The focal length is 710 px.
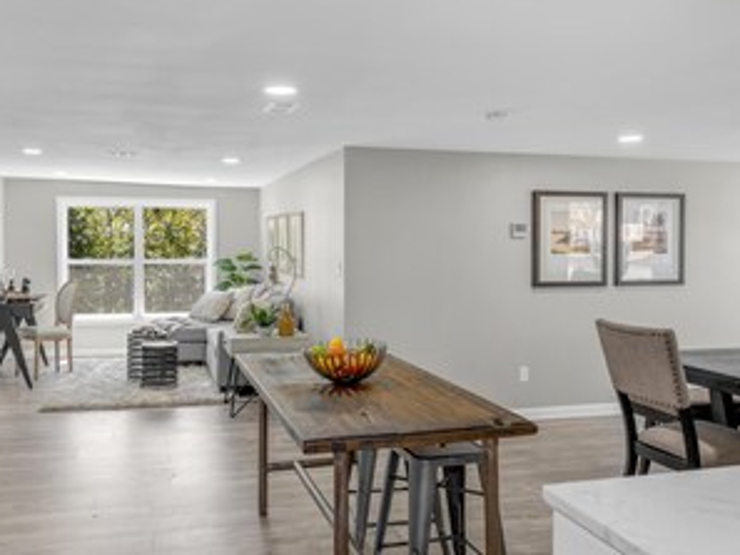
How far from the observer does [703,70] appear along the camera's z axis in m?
3.25

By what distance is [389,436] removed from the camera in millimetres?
2081

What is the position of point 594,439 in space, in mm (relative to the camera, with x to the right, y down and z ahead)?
(1596, 1162, 5309)

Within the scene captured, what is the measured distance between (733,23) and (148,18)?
2090mm

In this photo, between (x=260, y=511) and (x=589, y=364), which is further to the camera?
(x=589, y=364)

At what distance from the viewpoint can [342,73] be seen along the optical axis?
3.18 meters

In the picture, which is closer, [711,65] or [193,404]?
[711,65]

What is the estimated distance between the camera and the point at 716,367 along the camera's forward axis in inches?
140

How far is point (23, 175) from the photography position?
7.66m

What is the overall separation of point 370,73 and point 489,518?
1.94 m

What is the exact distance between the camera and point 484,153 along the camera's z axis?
5760 millimetres

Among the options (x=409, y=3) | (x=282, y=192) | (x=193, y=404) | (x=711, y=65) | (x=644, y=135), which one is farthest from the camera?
(x=282, y=192)

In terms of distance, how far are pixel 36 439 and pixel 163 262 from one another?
4.38 meters

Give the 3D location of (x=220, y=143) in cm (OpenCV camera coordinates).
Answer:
(-115, -103, 524)

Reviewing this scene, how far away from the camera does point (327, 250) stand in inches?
236

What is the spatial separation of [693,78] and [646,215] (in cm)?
295

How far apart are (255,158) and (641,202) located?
3.33 meters

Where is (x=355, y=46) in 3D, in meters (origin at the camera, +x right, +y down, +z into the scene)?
(-0.07, -0.92, 2.77)

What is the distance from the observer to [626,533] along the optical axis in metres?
1.23

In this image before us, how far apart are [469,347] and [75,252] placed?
5.39 metres

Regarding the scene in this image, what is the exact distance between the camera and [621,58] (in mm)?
3037

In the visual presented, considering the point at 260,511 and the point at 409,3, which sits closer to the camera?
the point at 409,3

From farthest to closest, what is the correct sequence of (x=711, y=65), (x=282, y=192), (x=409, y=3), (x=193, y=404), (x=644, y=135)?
(x=282, y=192)
(x=193, y=404)
(x=644, y=135)
(x=711, y=65)
(x=409, y=3)
